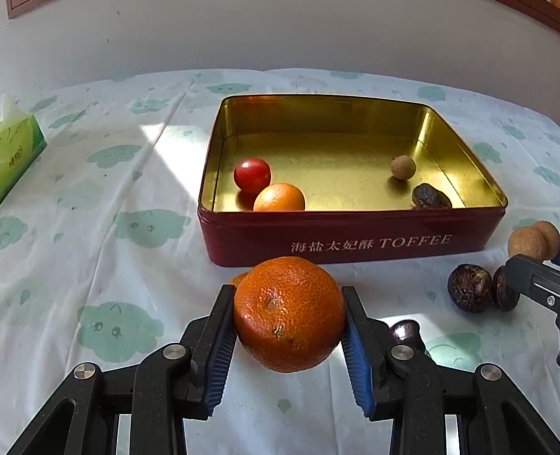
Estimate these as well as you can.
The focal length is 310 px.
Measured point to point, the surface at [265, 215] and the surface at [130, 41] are 639 millimeters apart.
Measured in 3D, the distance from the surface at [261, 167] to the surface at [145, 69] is 549 millimeters.
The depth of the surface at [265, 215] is 180 millimeters.
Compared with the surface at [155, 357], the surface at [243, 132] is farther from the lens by 252 millimeters.
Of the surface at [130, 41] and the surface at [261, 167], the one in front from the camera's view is the surface at [261, 167].
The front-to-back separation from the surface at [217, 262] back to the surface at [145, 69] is 379 millimeters.
